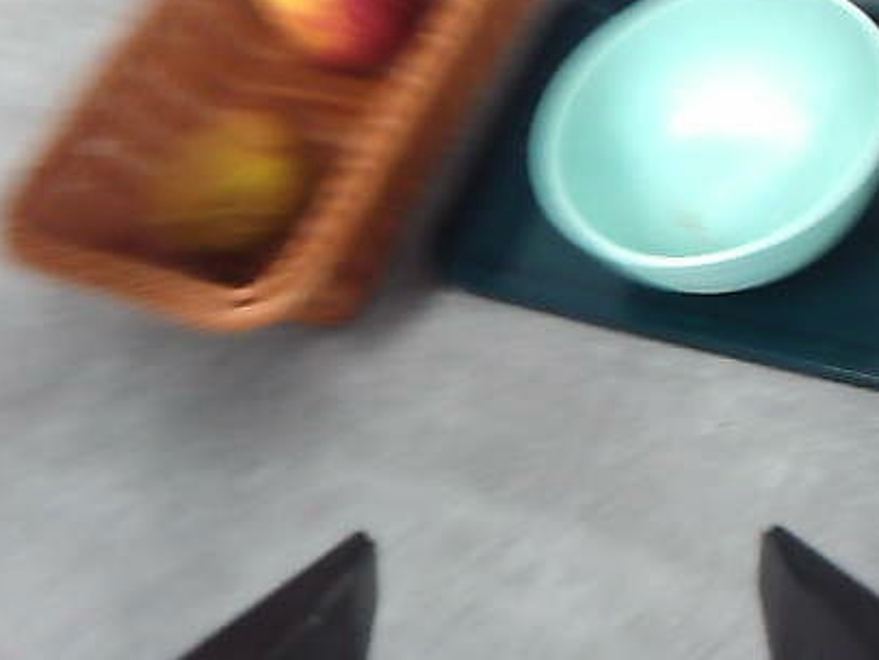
Q1. Would the wicker basket at pixel (195, 55) have to move rightward in the picture to reach its centre?
A1. Yes.

Q2. Suppose the picture is rotated 270 degrees counterclockwise. Is the wicker basket at pixel (195, 55) then in the bottom or top half?
A2. Top.

